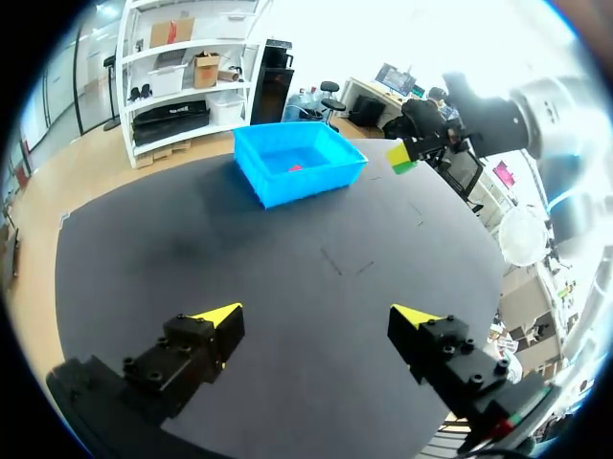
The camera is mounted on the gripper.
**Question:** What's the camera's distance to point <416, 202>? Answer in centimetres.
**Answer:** 48.6cm

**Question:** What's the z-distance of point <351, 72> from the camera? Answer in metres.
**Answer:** 2.022m

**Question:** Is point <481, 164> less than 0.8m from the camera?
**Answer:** no

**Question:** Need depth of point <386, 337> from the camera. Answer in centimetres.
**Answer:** 25.1cm

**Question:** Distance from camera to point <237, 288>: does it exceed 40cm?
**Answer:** no

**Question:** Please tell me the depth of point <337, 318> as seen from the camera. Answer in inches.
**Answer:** 9.9in

